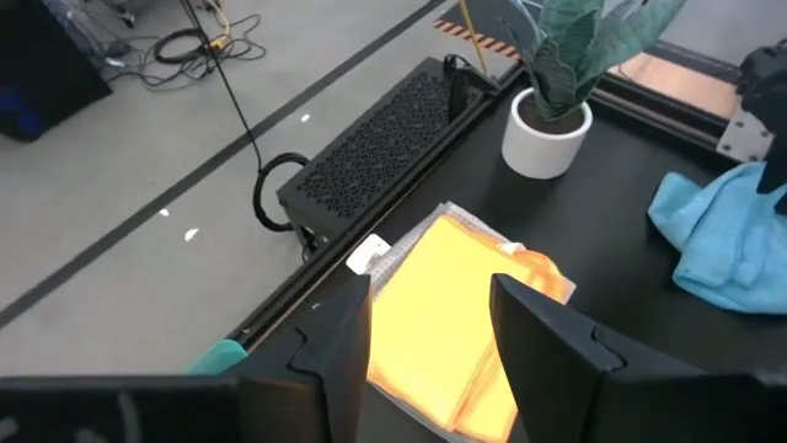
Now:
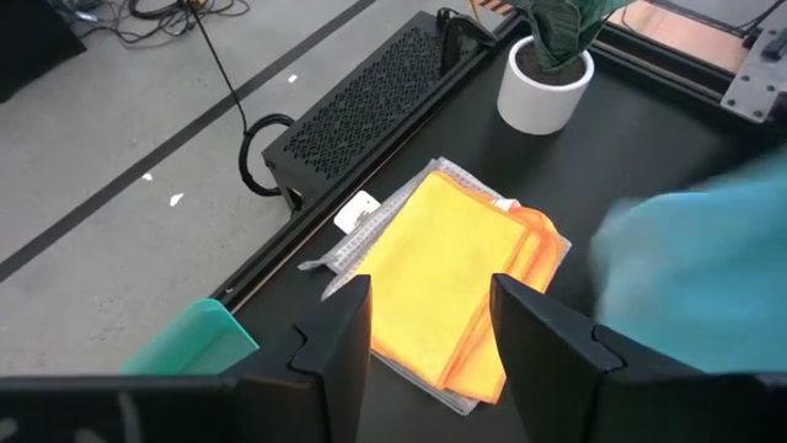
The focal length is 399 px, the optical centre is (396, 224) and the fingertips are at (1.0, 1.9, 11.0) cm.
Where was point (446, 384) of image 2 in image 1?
[456, 426]
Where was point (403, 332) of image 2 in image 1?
[412, 373]
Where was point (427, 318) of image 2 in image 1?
[436, 358]
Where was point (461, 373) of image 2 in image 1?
[470, 415]
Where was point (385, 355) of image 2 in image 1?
[395, 395]
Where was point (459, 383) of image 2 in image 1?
[468, 425]
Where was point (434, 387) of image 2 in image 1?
[443, 428]
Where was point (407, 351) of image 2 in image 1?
[416, 391]
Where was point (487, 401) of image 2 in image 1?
out of view
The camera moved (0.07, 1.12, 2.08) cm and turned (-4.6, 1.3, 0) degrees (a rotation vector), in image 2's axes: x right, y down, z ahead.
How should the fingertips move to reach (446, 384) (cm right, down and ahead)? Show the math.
Same point in image 1: (456, 426)
Lens distortion: small
With the camera's turn undone = (456, 426) rotated by (4.6, -1.3, 0) degrees = (445, 387)
Shift in y = 387 − 384 = 3 px, too small to triangulate
Depth ≈ 33.3 cm
Right of the camera = (x − centre x) × depth ÷ focal length = (446 − 396) × 33.3 ÷ 399 = 4.2 cm
Down from the camera = (y − centre y) × depth ÷ focal length = (384 − 224) × 33.3 ÷ 399 = 13.4 cm
From the fingertips = (right, down, depth) − fingertips = (4.2, 13.4, 33.3) − (1.0, 1.9, 11.0) = (3.2, 11.5, 22.3) cm
Between the fingers? no
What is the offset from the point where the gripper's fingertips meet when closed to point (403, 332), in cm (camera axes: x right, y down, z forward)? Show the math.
Same point in image 1: (412, 373)
Lens distortion: small
With the camera's turn undone = (412, 373) rotated by (4.6, -1.3, 0) degrees = (403, 337)
Shift in y = 337 − 332 = 5 px, too small to triangulate
Depth ≈ 34.8 cm
Right of the camera = (x − centre x) × depth ÷ focal length = (403 − 396) × 34.8 ÷ 399 = 0.6 cm
Down from the camera = (y − centre y) × depth ÷ focal length = (332 − 224) × 34.8 ÷ 399 = 9.4 cm
From the fingertips = (right, down, depth) − fingertips = (0.6, 9.4, 34.8) − (1.0, 1.9, 11.0) = (-0.4, 7.5, 23.8) cm
Between the fingers? no
